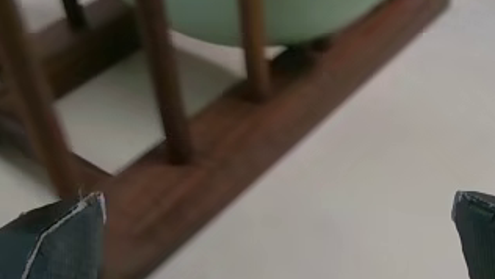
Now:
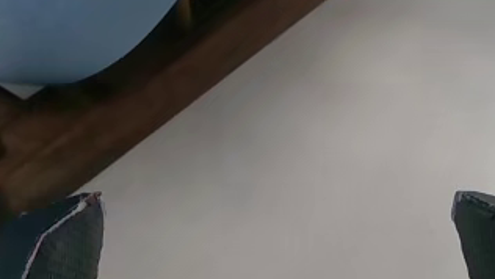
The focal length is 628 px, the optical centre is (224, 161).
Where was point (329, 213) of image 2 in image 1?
out of view
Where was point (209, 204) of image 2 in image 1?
[298, 277]
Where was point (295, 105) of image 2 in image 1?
[375, 172]
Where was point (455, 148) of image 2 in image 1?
out of view
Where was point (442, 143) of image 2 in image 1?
out of view
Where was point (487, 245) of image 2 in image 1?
on the gripper
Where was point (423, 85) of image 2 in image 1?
out of view
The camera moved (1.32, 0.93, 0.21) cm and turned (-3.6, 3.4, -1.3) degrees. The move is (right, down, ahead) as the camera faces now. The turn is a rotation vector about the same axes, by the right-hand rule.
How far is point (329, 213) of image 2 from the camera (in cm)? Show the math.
In image 1: out of view, so can't triangulate
Estimated depth ≈ 15.9 cm
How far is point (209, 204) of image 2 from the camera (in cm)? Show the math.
In image 1: (298, 277)
Lens distortion: small
Without the rotation = (298, 277) rotated by (3.6, -3.4, 1.3) degrees = (258, 237)
Parallax in x = 258 − 209 = 49 px
Pixels from centre = 258 − 224 = 34 px
Depth = (focal length × move right − pixels from centre × move ahead) ÷ parallax = (628 × 1.32 − 34 × 0.21) ÷ 49 = (828.96 − 7.14) ÷ 49 = 821.82 ÷ 49 = 16.8 cm
